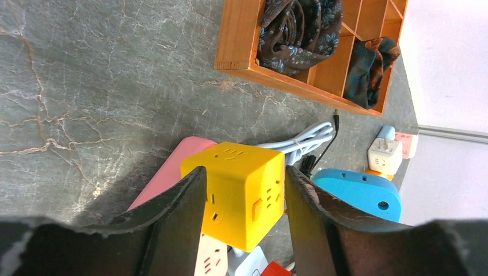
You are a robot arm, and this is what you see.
If I exchange the positions of the blue adapter block located at [366, 191] and the yellow cube located at [244, 205], which way does the yellow cube located at [244, 205] travel in this photo, left or right?
A: right B: left
A
Sharing only one half of the picture, right or left, which half would mostly leave out the blue adapter block located at [366, 191]?
A: left B: right
A
